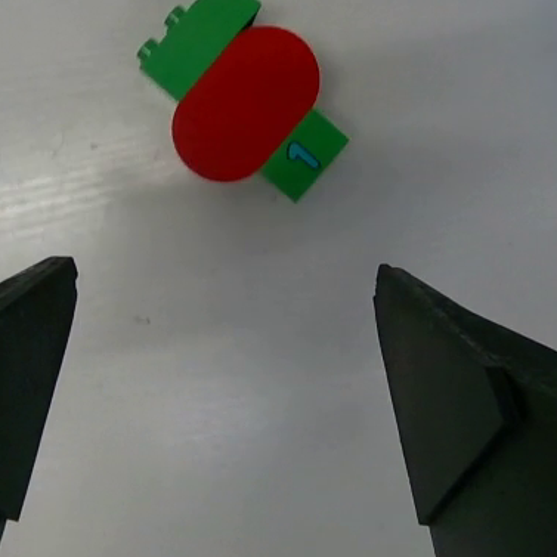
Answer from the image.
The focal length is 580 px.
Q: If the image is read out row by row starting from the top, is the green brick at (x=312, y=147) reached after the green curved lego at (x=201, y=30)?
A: Yes
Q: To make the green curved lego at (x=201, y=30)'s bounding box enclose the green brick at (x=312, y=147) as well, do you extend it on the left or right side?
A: Right
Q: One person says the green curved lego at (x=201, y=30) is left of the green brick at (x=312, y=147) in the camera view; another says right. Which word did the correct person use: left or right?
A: Left
